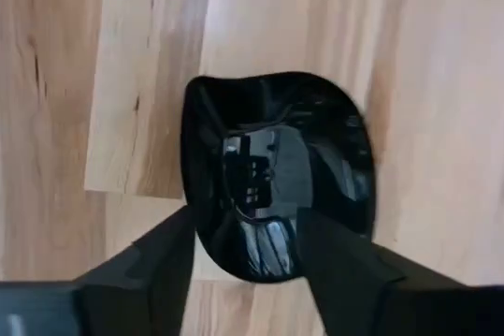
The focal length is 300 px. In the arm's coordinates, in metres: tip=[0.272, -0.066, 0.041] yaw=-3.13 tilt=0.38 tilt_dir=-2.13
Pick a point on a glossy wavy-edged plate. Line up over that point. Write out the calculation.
Glossy wavy-edged plate: at (278, 175)
Spot straight below the gripper: (236, 211)
Gap right in the picture ≈ 0.020 m
Gap up in the picture ≈ 0.016 m
Picture right, in the arm's axes = (cos(yaw), sin(yaw)) = (cos(-3.13), sin(-3.13)) = (-1.000, -0.012)
Picture up, in the arm's axes = (-sin(yaw), cos(yaw)) = (0.012, -1.000)
Move = gap right * picture right + gap up * picture up = 0.020 * (-1.000, -0.012) + 0.016 * (0.012, -1.000) = (-0.020, -0.016) m
Target = tip + move = (0.272, -0.066) + (-0.020, -0.016) = (0.252, -0.082) m
Distance to move = sqrt((-0.020)^2 + (-0.016)^2) = 0.026 m
Already lined up (within 0.02 m)? 0.026 >= 0.02, so no
